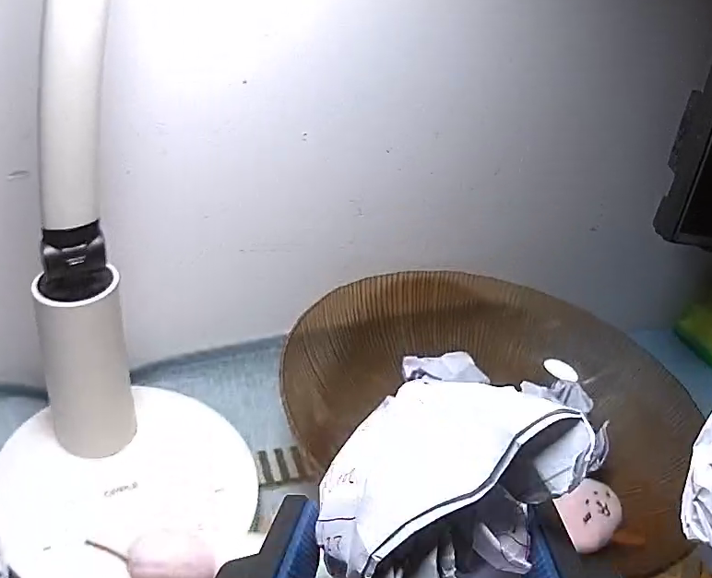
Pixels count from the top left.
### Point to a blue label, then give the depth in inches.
I don't see the blue label anywhere in the frame.

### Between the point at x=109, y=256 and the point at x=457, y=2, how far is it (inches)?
10.5 in

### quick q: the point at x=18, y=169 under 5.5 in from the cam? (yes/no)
No

